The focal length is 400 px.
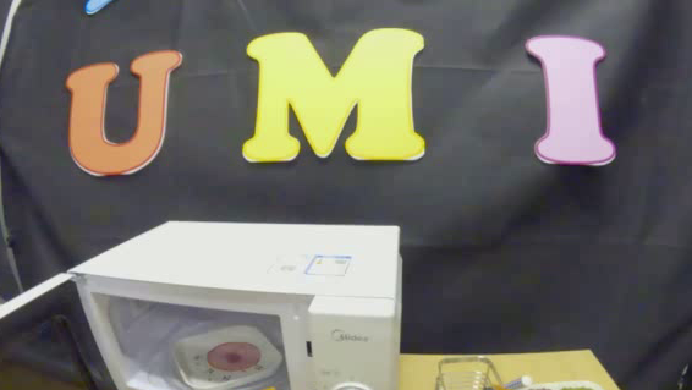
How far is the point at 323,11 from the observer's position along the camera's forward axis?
0.74m

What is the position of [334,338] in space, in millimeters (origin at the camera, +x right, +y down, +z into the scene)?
(-12, 154, 351)

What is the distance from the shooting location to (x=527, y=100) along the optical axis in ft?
2.33

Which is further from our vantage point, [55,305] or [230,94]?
[230,94]

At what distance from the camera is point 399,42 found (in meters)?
0.73

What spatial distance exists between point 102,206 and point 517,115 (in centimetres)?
93.7

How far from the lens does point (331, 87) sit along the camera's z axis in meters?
0.75

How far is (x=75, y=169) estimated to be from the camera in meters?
0.80

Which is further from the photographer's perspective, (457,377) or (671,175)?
(671,175)

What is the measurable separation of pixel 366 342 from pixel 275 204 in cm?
46.9

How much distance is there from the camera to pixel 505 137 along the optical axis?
0.72m

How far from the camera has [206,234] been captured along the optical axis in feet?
2.09

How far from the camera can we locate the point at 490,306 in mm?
754

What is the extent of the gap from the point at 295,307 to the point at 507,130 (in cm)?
57.5

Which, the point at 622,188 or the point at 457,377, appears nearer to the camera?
the point at 457,377

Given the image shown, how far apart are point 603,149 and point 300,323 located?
2.318 feet

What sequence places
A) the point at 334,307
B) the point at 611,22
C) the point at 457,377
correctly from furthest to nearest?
the point at 611,22
the point at 457,377
the point at 334,307

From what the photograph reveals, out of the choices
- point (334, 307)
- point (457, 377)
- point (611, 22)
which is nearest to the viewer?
point (334, 307)

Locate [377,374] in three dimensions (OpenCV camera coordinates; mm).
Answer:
(30, 202, 352)

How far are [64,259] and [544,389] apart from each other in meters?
1.12

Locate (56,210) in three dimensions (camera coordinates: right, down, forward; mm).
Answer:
(-750, 17, 812)

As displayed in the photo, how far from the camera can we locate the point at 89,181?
2.604ft

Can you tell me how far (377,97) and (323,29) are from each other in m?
0.20
